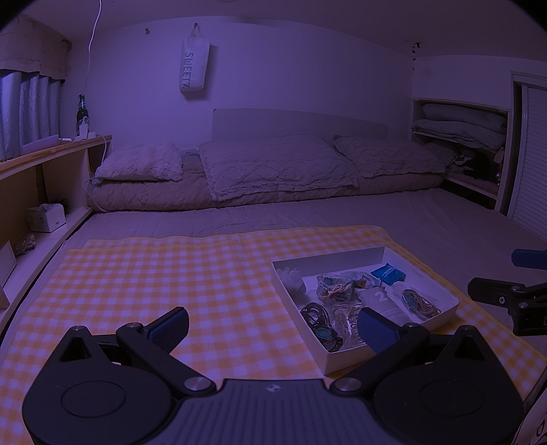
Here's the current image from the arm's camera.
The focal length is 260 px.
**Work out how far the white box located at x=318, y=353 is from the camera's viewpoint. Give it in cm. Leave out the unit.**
35.3

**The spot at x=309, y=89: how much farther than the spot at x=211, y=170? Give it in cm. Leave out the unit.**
22.8

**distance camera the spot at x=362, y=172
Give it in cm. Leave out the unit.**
122.2

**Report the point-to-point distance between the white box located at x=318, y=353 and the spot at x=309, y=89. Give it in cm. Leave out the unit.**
143.9

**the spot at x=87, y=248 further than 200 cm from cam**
No.

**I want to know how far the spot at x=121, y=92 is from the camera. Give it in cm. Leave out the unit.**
98.0

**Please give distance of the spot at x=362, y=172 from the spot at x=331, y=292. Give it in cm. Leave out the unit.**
95.4

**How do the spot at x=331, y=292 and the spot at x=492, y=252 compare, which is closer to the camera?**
spot at x=331, y=292

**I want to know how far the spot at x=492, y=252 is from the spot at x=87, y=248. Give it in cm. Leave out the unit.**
137.3

